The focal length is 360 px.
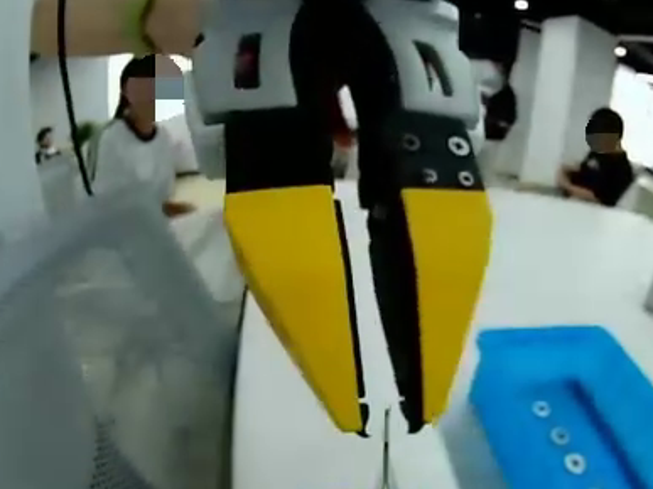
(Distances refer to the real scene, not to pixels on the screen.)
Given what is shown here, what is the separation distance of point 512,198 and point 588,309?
48.0 centimetres

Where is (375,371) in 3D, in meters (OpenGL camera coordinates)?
(0.036, -0.095, -0.253)

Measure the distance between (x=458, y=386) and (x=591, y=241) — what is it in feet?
1.70

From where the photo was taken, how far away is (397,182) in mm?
76

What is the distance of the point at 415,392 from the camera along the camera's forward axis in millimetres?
69

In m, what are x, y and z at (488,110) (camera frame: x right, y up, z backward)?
(1.006, 0.933, -2.081)

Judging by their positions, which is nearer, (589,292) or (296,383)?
(296,383)

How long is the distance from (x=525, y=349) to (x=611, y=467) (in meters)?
0.11

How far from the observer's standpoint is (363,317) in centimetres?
31.6

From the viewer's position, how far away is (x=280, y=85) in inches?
3.04

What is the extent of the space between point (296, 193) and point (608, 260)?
625 mm

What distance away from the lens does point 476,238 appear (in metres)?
0.07

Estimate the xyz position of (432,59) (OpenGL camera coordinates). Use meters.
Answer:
(0.027, 0.054, -0.090)

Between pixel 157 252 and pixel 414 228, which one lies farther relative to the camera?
pixel 157 252

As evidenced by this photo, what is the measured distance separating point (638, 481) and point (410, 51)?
0.896 feet

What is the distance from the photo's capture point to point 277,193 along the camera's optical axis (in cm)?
7.1

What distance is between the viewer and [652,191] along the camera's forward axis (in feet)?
7.29

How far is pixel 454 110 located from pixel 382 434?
19.1cm

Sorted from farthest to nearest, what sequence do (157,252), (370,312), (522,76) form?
(522,76)
(370,312)
(157,252)

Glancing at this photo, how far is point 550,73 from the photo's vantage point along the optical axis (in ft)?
10.04

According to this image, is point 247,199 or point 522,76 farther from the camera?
point 522,76

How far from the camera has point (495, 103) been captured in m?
2.08

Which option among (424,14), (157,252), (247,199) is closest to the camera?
(247,199)
